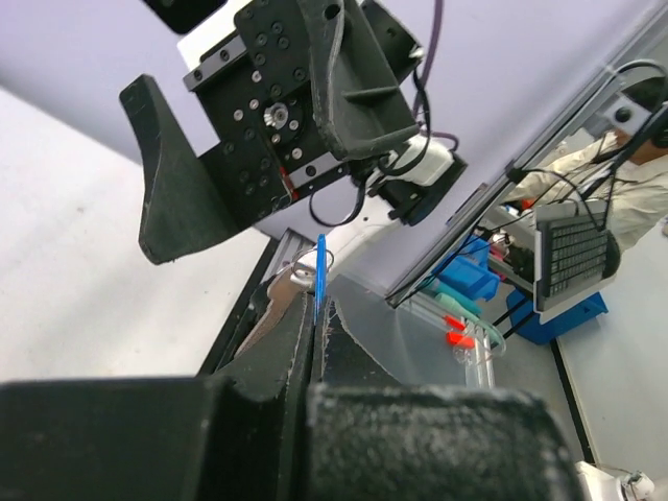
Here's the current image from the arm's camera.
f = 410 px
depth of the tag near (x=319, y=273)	15 centimetres
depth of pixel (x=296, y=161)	23 centimetres
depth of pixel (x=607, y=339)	248 centimetres
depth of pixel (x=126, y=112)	22 centimetres
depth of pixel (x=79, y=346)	57 centimetres
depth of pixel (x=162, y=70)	79 centimetres
